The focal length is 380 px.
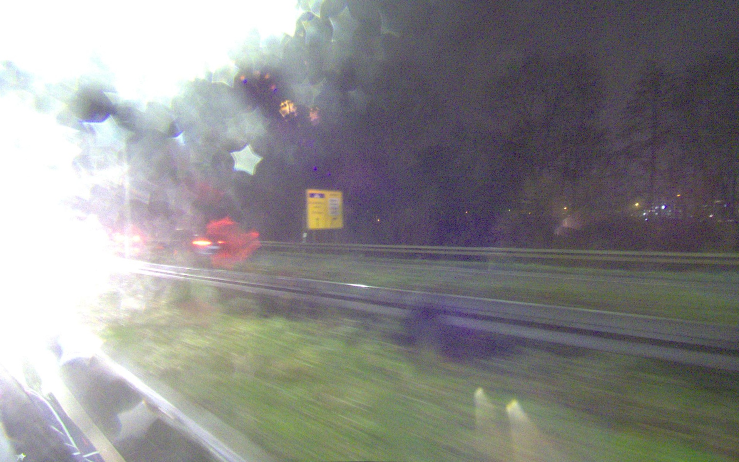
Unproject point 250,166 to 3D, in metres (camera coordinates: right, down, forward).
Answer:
(-19.33, -10.53, 65.42)

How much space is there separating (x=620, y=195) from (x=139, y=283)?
17169mm

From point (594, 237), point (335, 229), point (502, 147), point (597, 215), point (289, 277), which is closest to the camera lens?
point (289, 277)

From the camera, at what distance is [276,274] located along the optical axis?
544cm

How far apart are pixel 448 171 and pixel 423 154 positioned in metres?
15.6

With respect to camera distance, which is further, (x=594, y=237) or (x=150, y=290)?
(x=594, y=237)

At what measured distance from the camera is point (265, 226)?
6623 centimetres

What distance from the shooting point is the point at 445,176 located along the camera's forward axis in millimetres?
44743

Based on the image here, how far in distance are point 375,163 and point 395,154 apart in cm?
559

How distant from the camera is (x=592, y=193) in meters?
15.6

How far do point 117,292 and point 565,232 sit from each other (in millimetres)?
16426

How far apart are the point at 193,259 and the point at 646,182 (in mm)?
35952

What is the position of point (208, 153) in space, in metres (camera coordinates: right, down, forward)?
(-26.57, -12.60, 65.78)

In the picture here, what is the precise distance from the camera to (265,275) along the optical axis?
5.43 meters

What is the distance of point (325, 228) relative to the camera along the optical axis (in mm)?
22603

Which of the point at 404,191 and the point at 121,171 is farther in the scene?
the point at 404,191

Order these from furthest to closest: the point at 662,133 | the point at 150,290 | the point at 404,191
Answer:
the point at 404,191, the point at 662,133, the point at 150,290

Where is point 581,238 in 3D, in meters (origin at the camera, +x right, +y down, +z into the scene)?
(10.14, 0.41, 17.91)

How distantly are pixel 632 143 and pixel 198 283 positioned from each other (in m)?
36.5

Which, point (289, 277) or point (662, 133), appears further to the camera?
point (662, 133)

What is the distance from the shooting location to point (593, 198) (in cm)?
1578

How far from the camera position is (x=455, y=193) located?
45282 mm

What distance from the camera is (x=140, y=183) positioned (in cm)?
6690
